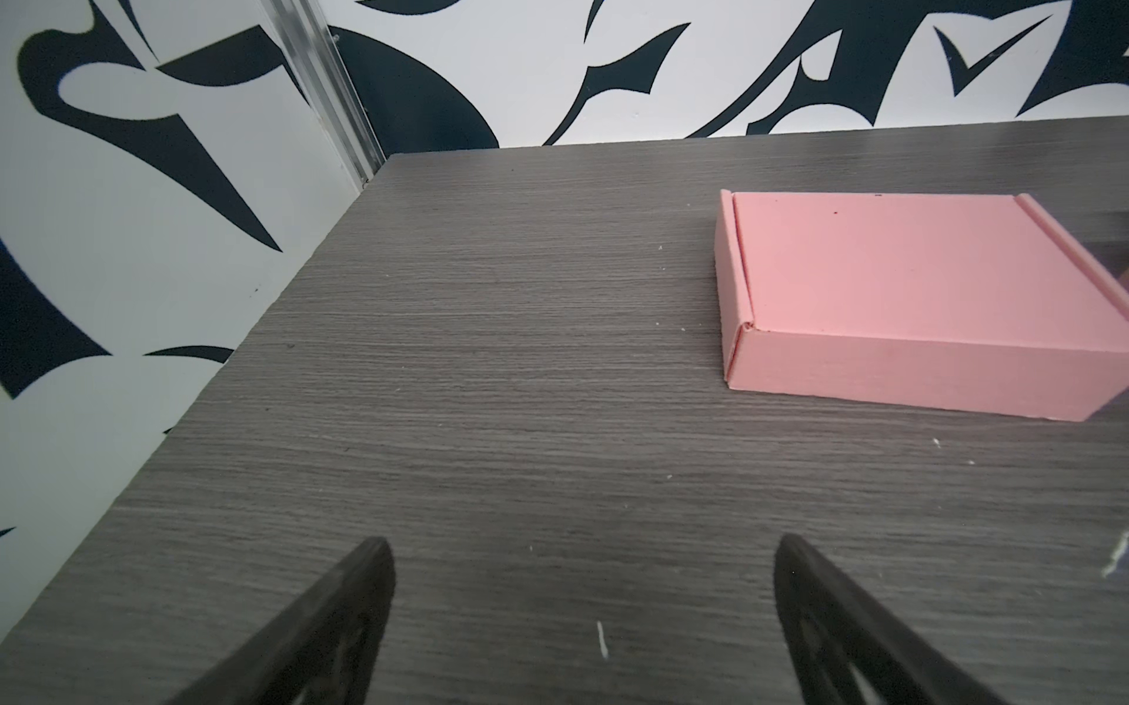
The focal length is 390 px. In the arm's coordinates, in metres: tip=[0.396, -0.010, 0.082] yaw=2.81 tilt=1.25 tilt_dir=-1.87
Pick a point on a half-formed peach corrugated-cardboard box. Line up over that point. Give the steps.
Half-formed peach corrugated-cardboard box: at (942, 302)
Where the gripper would land: (593, 631)
Error right in the picture ≈ 0.156 m
Error up in the picture ≈ 0.096 m
Picture right, in the arm's axes = (cos(yaw), sin(yaw)) = (cos(2.81), sin(2.81)) = (-0.946, 0.326)
Picture up, in the arm's axes = (-sin(yaw), cos(yaw)) = (-0.326, -0.946)
Move = error right × picture right + error up × picture up = 0.156 × (-0.946, 0.326) + 0.096 × (-0.326, -0.946) = (-0.179, -0.040) m
New position = tip + move = (0.396, -0.010) + (-0.179, -0.040) = (0.217, -0.050) m
Distance to move = √((-0.179)² + (-0.040)²) = 0.183 m
Lined up before the move (within 0.02 m)? 0.183 ≥ 0.02, so no
